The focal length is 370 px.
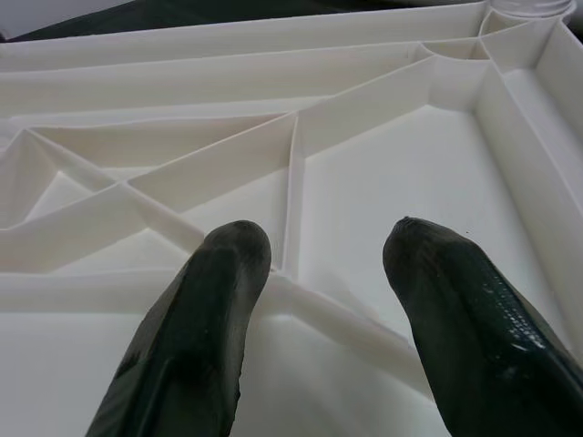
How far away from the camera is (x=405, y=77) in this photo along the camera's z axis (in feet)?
0.606

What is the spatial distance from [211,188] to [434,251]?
0.118 m

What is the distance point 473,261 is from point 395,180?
10.4 centimetres

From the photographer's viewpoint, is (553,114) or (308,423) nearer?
(308,423)

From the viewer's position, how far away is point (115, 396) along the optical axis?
56mm

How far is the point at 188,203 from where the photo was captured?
6.66 inches

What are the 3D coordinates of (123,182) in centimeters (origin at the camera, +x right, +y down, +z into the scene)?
(-6.9, -1.4, 14.7)

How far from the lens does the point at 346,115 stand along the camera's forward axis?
183 millimetres

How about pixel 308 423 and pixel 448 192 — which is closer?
pixel 308 423

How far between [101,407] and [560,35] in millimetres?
245

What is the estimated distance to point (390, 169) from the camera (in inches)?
6.85

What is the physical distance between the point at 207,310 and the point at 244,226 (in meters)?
0.033

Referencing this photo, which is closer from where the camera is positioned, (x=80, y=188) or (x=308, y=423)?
(x=308, y=423)

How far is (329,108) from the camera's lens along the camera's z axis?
0.575 ft

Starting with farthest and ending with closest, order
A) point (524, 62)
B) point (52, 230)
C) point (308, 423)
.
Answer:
point (524, 62) → point (52, 230) → point (308, 423)

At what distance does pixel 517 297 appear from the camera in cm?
6.2

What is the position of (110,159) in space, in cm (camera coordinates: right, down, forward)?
(-9.9, -3.1, 19.6)

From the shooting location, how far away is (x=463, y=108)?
0.196m

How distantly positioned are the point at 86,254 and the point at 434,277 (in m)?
0.148

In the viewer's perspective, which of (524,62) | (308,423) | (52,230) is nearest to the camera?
(308,423)

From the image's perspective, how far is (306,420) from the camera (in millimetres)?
108

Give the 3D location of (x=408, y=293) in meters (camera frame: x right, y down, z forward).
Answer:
(0.026, 0.017, 0.085)
